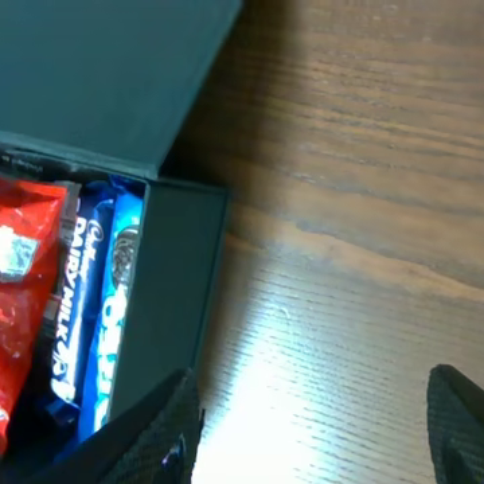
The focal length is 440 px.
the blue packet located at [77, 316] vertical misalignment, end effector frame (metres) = down 0.070
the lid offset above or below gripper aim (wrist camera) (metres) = up 0.055
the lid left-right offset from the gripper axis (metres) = left 0.117
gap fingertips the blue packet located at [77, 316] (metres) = 0.198
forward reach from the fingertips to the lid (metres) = 0.147
